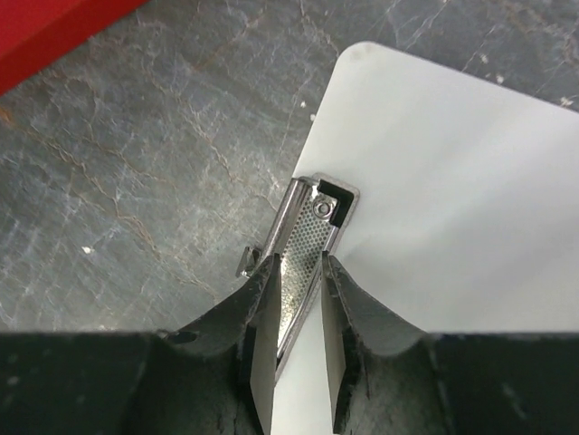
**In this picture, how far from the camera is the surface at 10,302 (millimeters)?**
215 millimeters

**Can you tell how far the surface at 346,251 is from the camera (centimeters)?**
16.9 centimeters

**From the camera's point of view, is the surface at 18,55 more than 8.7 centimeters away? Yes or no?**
yes

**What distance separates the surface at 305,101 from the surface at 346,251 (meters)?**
0.068 meters

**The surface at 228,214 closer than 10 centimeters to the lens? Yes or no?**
no

